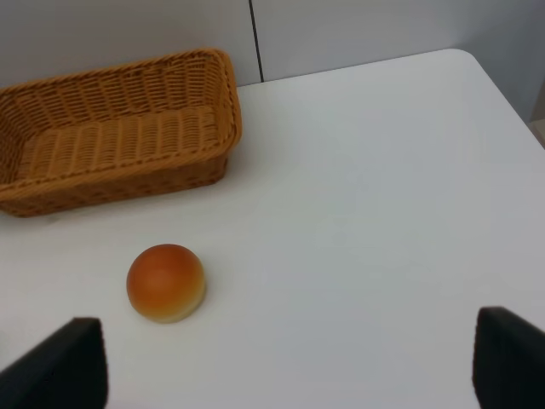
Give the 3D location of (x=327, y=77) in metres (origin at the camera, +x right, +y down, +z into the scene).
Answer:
(0.077, -0.178, 0.702)

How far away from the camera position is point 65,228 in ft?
1.805

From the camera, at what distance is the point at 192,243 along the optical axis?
1.693 ft

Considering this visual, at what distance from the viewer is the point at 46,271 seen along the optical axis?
510 millimetres

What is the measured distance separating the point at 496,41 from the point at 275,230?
0.450 m

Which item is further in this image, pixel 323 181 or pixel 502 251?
pixel 323 181

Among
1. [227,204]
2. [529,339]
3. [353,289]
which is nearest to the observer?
[529,339]

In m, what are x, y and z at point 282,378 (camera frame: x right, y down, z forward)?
(0.009, 0.133, 0.405)

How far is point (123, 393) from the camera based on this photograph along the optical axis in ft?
1.350

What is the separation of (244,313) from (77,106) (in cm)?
37.6

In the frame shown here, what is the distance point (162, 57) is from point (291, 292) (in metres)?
0.349

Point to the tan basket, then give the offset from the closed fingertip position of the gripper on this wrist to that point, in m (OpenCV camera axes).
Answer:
[111, 136], offset (-0.206, -0.121, 0.531)

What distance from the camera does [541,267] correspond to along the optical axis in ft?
1.479

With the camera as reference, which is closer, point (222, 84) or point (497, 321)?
point (497, 321)

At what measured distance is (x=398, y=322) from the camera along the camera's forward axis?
428 millimetres

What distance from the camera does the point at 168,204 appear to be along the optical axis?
559mm

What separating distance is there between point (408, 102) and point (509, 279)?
0.277 metres

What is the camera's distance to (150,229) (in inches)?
21.10
